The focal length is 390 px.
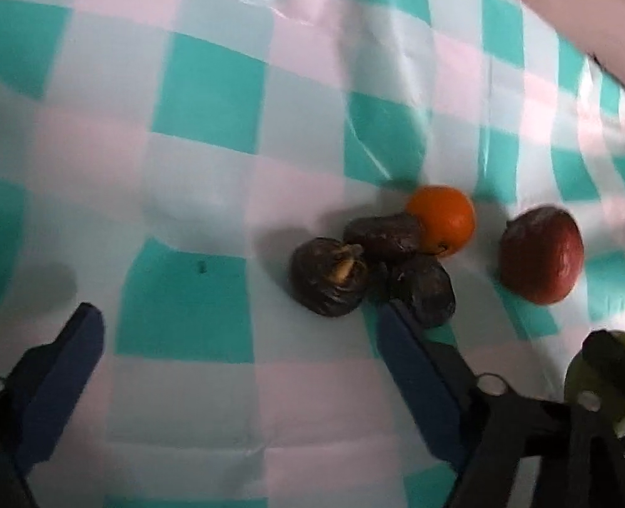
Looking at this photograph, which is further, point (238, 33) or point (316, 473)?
point (238, 33)

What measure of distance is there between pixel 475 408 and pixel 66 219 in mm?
137

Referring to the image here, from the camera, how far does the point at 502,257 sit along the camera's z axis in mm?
242

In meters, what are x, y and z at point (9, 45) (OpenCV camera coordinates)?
(-0.139, -0.095, 0.118)

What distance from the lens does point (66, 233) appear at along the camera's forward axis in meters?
0.11

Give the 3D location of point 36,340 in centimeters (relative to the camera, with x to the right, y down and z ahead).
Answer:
(-9.2, 3.3, 10.5)

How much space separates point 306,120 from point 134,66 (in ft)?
0.33

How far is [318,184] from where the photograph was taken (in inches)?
8.46

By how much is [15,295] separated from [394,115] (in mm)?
219

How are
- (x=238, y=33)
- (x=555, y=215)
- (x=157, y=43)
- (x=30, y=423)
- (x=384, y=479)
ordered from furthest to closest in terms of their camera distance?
(x=555, y=215)
(x=238, y=33)
(x=157, y=43)
(x=384, y=479)
(x=30, y=423)

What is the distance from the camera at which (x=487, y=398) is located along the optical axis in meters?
0.07

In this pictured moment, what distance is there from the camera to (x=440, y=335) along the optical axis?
0.20 m

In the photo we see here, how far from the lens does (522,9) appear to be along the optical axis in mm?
243

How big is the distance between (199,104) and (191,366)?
12.6cm

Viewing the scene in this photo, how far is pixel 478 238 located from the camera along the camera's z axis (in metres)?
0.26

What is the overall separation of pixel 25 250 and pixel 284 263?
0.12m

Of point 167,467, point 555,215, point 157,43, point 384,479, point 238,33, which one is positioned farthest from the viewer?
point 555,215

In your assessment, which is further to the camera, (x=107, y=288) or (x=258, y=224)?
(x=258, y=224)

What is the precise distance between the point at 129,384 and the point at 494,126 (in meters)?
0.28

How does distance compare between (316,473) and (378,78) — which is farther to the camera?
(378,78)

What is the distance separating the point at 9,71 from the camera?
0.12 m

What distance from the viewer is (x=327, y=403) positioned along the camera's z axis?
0.15 metres

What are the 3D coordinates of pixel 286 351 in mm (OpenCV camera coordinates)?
(-10, 42, 160)
